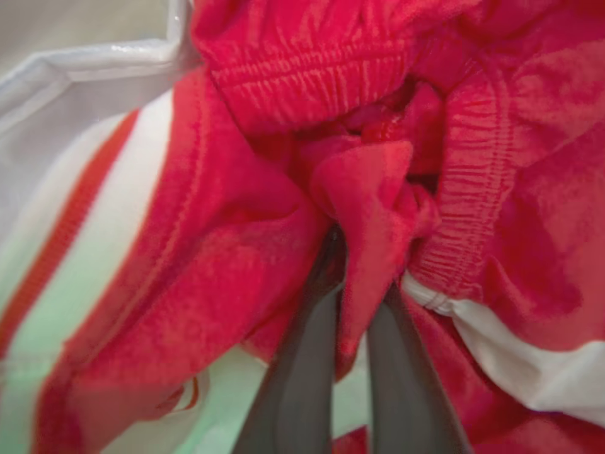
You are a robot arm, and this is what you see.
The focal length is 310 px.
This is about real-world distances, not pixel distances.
The spot at <33, 17> and the spot at <80, 16> are 1.3 inches apart.
The camera sees the spot at <11, 24> at a depth of 8.0 inches.
A string stretched from the spot at <11, 24> to the spot at <34, 27> would measure 0.6 inches.
The camera is separated from the spot at <34, 27> by 8.0 inches.
Looking through the camera, the spot at <80, 16> is about 7.8 inches away.
